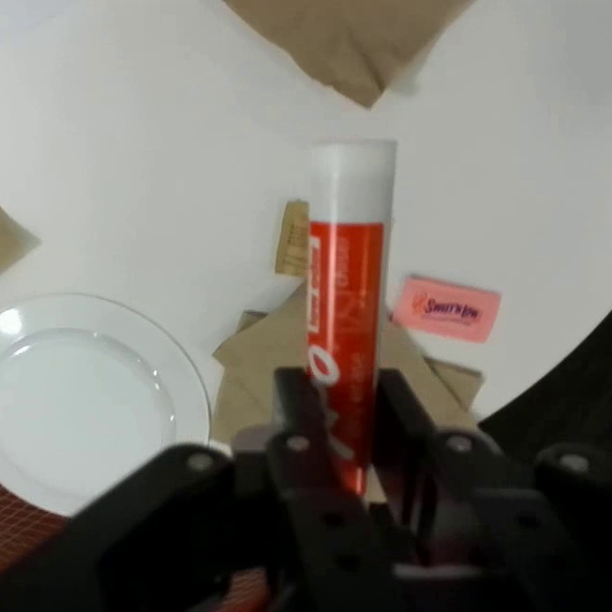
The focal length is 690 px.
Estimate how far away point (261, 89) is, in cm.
40.0
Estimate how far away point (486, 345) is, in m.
0.450
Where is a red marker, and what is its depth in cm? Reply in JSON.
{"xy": [354, 272], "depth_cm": 14.4}
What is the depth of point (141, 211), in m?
0.436
